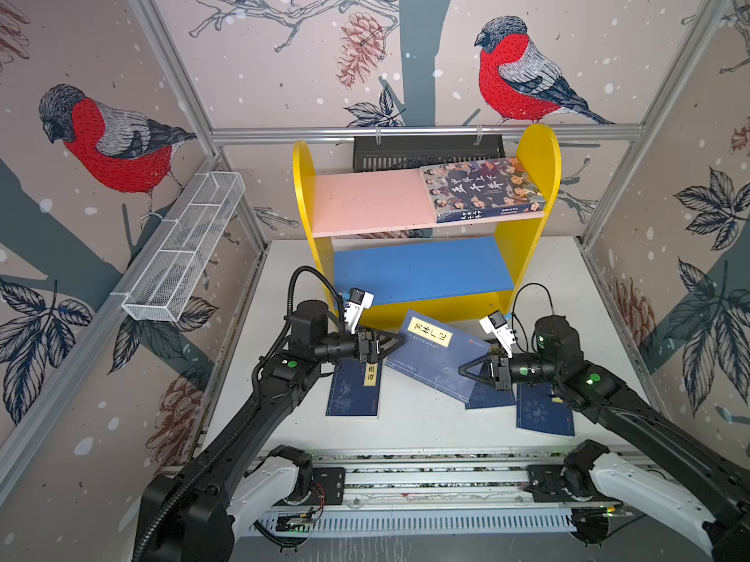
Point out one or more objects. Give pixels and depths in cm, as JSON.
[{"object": "colourful portrait cover book", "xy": [489, 188], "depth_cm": 73.4}, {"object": "aluminium rail base", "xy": [426, 491], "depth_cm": 74.6}, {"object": "aluminium horizontal frame bar", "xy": [226, 135], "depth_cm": 92.6}, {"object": "white wire mesh basket", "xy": [164, 287], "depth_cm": 71.5}, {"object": "black mesh tray", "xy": [393, 153], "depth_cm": 96.2}]
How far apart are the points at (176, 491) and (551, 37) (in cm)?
108.5
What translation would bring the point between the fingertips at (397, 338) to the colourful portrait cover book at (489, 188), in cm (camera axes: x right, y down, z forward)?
19.8, -32.5, -0.2
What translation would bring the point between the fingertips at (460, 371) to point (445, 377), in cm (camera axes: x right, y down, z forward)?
-3.1, 1.1, -0.6
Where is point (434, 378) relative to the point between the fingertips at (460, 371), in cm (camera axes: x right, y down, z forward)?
-5.3, 1.5, 0.1
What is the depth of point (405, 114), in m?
0.936
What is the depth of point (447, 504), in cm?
73.0
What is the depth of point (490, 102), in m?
0.911
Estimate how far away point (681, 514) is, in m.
0.490
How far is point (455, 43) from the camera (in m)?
0.813
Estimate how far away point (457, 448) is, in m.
0.809
